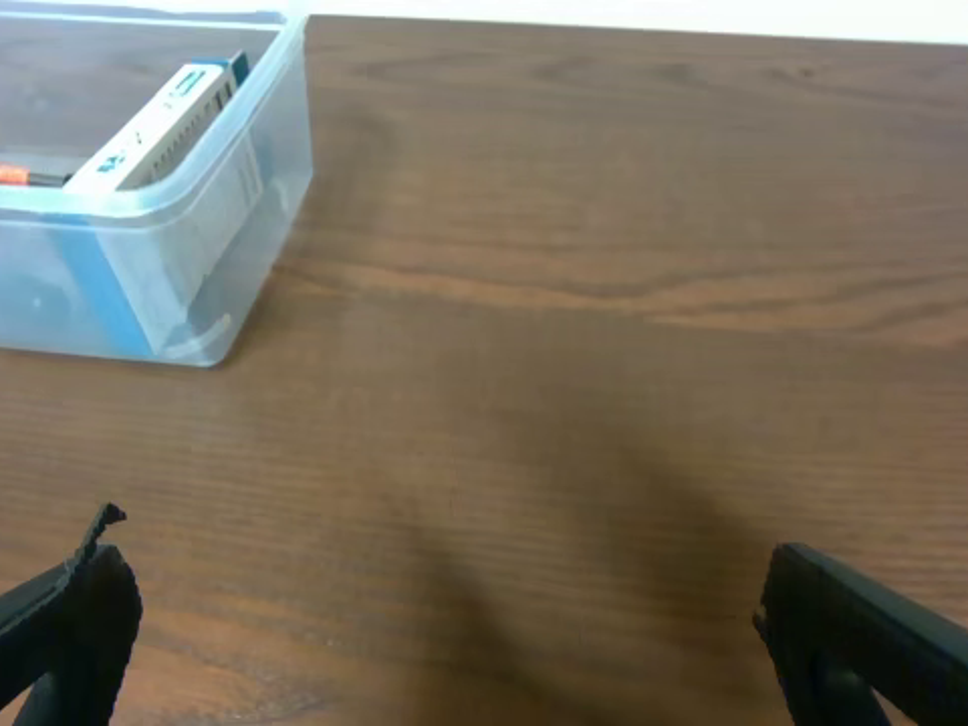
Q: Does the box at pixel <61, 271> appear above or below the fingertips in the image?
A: above
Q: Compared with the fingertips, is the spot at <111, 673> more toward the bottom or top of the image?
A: bottom
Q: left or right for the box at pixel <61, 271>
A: left
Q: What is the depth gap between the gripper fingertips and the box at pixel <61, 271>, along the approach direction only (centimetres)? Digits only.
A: 17.1
